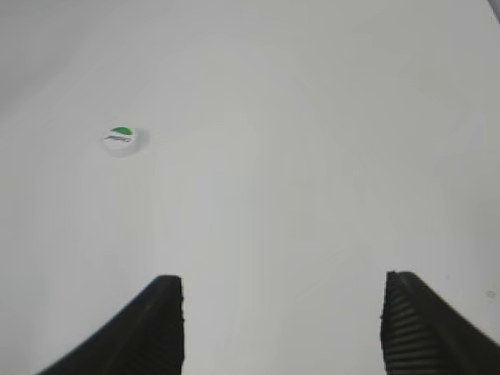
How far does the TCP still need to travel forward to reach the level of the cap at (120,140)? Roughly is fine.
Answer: About 14 in.
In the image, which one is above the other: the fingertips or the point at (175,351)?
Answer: In the image, the fingertips are above the point at (175,351).
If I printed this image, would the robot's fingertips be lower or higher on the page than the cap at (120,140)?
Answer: The robot's fingertips are lower in the image.
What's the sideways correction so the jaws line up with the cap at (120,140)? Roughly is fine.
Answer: Probably 6 in to the left.
